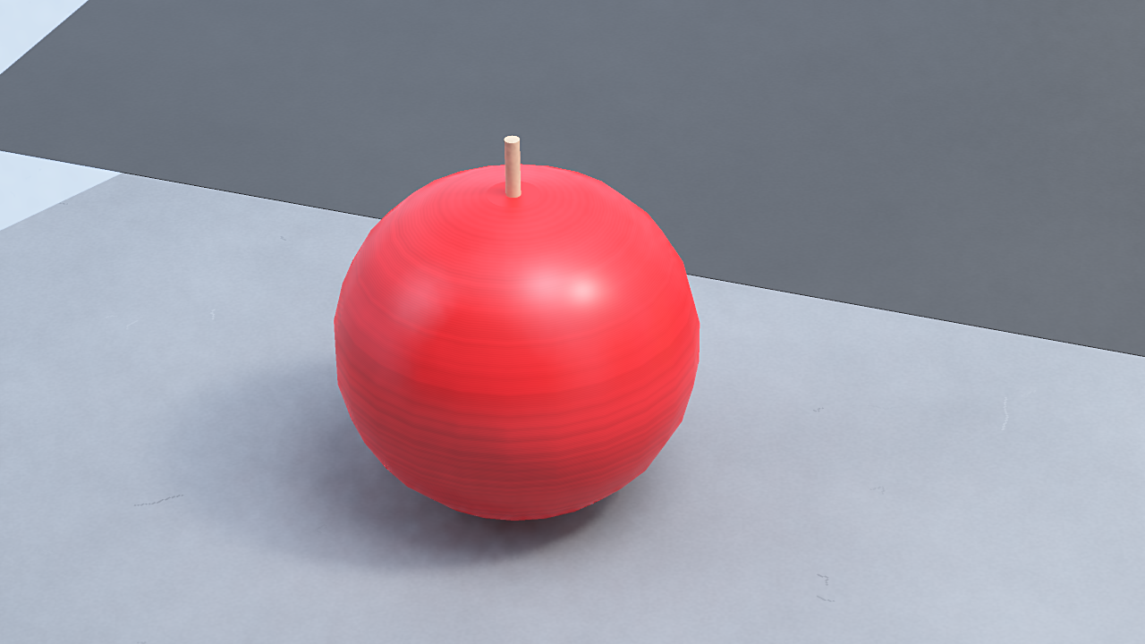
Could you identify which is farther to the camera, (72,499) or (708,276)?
(708,276)

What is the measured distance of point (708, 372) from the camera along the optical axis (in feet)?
1.655

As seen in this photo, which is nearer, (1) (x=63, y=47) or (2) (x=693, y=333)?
(2) (x=693, y=333)

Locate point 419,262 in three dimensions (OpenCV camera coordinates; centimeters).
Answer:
(-2.4, -1.0, 43.9)

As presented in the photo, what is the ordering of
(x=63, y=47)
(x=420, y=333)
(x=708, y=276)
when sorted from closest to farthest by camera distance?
(x=420, y=333) → (x=708, y=276) → (x=63, y=47)

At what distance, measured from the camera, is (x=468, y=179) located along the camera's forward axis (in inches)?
17.85

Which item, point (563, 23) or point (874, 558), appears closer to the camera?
point (874, 558)

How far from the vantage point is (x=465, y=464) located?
1.441 feet

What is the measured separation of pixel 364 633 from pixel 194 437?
66 mm

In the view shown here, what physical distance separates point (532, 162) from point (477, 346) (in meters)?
0.146

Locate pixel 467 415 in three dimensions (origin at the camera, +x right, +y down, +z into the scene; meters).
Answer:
(-0.017, 0.015, 0.434)

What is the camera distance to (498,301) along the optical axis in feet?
1.417

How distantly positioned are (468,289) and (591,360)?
0.074 ft

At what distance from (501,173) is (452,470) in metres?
0.051

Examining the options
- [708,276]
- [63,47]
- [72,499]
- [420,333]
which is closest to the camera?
[420,333]

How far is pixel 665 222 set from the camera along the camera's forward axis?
55.1 cm

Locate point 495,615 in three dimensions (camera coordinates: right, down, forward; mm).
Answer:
(-13, 48, 444)

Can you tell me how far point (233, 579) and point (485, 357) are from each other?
0.061 meters

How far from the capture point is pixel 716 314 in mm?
522

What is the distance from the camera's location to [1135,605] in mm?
445

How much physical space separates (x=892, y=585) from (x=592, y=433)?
5.7 centimetres

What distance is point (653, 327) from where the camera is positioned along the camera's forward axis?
441mm

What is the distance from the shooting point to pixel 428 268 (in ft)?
1.434
